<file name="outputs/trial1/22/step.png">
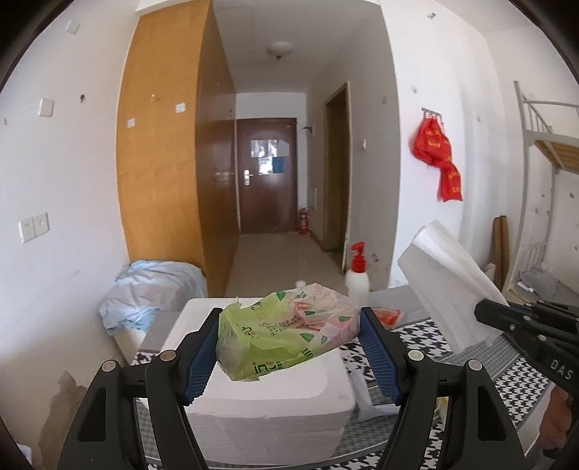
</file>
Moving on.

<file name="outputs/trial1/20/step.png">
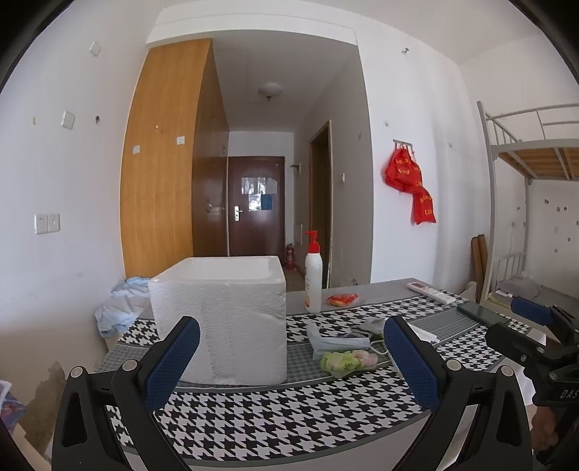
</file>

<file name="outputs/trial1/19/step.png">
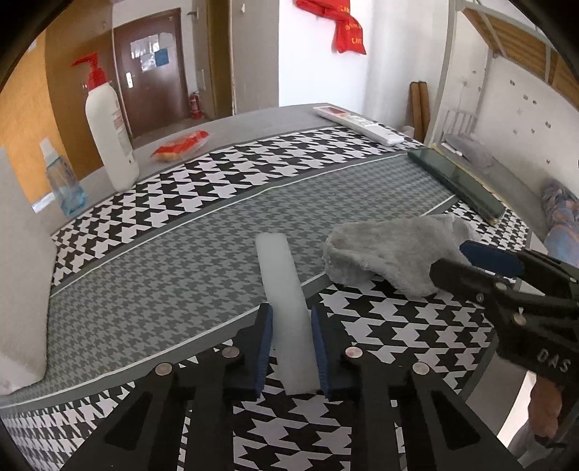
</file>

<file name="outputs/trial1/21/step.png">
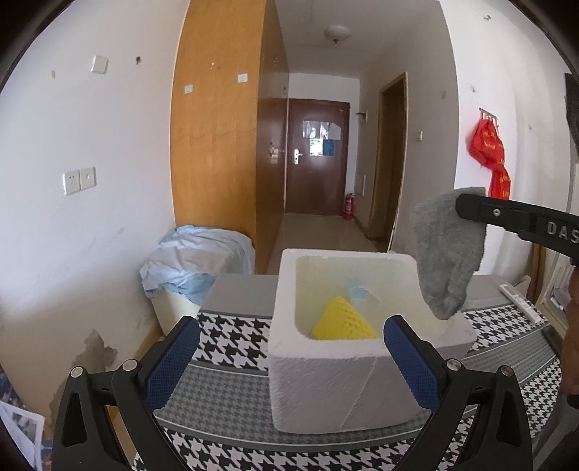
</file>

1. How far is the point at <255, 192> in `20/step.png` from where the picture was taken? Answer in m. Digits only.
3.870
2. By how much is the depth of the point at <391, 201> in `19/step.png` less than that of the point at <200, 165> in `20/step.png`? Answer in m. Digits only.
1.359
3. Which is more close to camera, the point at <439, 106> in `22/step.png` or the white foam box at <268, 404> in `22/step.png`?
white foam box at <268, 404> in `22/step.png`
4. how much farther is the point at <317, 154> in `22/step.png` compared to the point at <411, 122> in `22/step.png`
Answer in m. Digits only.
1.858
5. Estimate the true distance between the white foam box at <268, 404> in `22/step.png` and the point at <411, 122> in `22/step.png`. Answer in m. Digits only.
1.617
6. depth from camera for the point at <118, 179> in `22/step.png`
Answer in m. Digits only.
1.077
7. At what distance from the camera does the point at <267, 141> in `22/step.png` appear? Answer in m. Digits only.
3.431
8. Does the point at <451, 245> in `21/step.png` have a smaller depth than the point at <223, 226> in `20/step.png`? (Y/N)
Y
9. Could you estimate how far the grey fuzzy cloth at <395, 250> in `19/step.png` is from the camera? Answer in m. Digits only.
0.136
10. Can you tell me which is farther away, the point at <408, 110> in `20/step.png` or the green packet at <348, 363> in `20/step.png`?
point at <408, 110> in `20/step.png`
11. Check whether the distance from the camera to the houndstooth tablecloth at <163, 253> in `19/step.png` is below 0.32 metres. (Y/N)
Y
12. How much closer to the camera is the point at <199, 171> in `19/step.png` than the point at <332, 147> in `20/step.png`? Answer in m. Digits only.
1.918
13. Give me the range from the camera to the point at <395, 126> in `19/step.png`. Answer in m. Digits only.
1.678
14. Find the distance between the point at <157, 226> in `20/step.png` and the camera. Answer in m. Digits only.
1.344
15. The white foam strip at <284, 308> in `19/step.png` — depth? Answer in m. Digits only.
0.114
